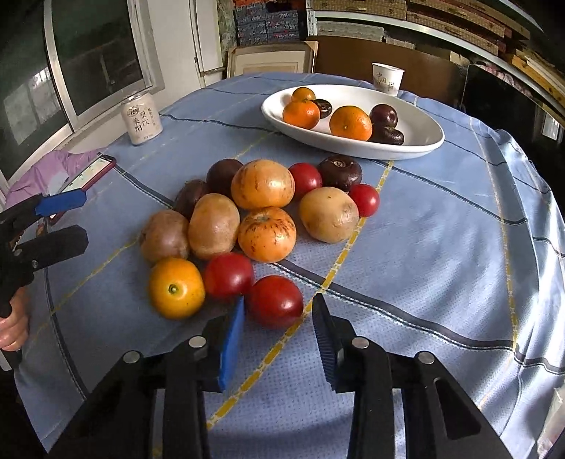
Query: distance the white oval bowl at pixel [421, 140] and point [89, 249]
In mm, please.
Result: 424
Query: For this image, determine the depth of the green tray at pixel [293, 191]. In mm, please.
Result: can't see any green tray
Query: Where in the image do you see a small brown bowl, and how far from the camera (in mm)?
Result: not in view
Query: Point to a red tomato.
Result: [277, 299]
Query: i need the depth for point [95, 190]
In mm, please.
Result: 251
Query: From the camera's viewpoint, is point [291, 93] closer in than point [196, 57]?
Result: yes
